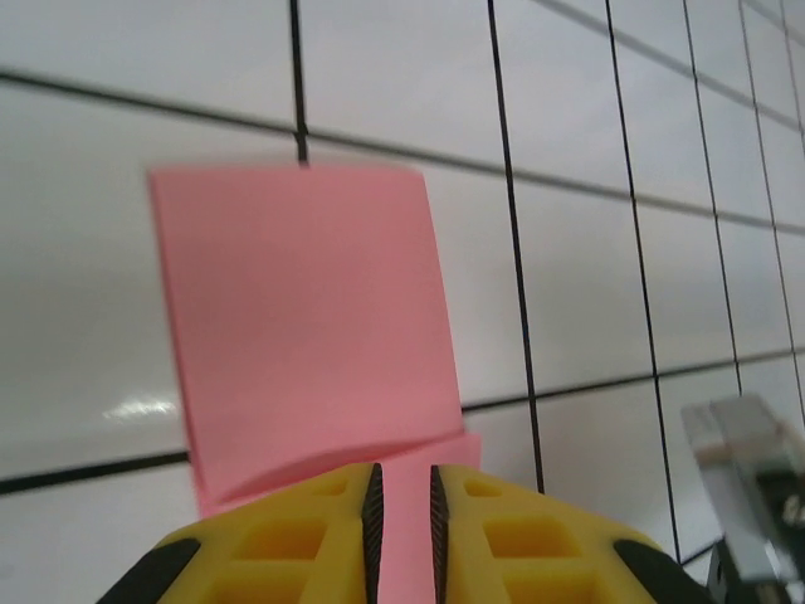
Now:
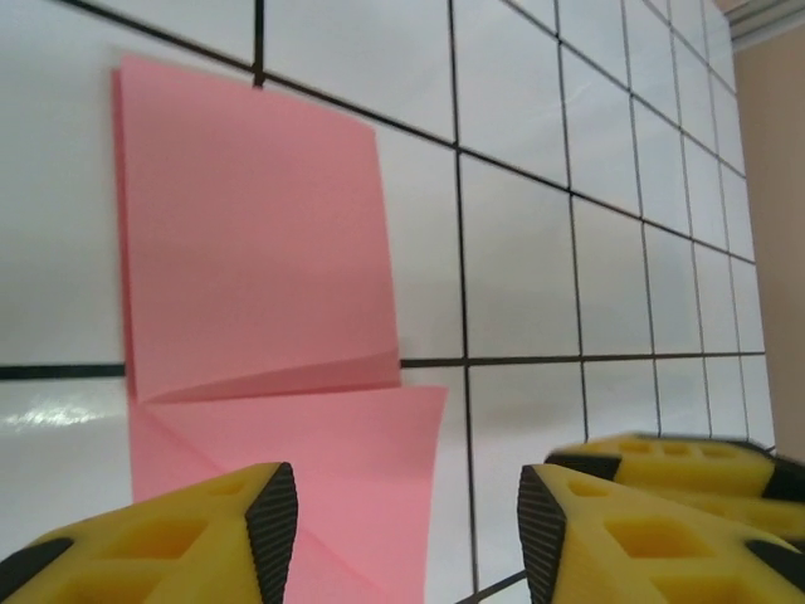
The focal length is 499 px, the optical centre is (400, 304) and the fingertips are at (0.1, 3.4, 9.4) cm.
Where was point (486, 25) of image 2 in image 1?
[530, 36]
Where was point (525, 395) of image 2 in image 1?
[596, 425]
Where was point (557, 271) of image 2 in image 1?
[624, 287]
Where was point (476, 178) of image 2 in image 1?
[530, 202]
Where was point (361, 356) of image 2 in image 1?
[422, 410]
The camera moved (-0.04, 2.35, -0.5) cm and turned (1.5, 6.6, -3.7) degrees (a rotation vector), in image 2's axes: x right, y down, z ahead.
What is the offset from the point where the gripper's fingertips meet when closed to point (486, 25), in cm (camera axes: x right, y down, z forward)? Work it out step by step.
Same point in image 1: (530, 36)
Lens distortion: small
Corrected for the turn = (530, 36) rotated by (-1.5, -6.6, 3.7) degrees = (485, 66)
Parallax in y = 66 - 25 = 41 px
Pixels from centre = 66 - 304 = -238 px
Depth = (focal length · move down - pixels from centre · move ahead) / parallax = (499 · 2.35 - (-238) · (-0.5)) / 41 = (1172.65 - 119) / 41 = 1053.65 / 41 = 25.7 cm
Right of the camera ≈ 4.5 cm
Down from the camera ≈ -14.6 cm
Offset = (right, down, depth) - fingertips = (4.5, -14.6, 25.7) - (0.1, 3.4, 9.4) = (4.4, -18.0, 16.3) cm
Between the fingers? no
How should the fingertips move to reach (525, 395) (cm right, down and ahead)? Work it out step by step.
Same point in image 1: (596, 425)
Lens distortion: small
Corrected for the turn = (596, 425) rotated by (-1.5, -6.6, 3.7) degrees = (525, 444)
Parallax in y = 444 - 395 = 49 px
Pixels from centre = 444 - 304 = 140 px
Depth = (focal length · move down - pixels from centre · move ahead) / parallax = (499 · 2.35 - 140 · (-0.5)) / 49 = (1172.65 - (-70)) / 49 = 1242.65 / 49 = 25.4 cm
Right of the camera = (x - centre x) · depth / focal length = (525 - 400) · 25.4 / 499 = 6.4 cm
Down from the camera = (y - centre y) · depth / focal length = (395 - 304) · 25.4 / 499 = 4.6 cm
Offset = (right, down, depth) - fingertips = (6.4, 4.6, 25.4) - (0.1, 3.4, 9.4) = (6.3, 1.2, 16.0) cm
Between the fingers? no
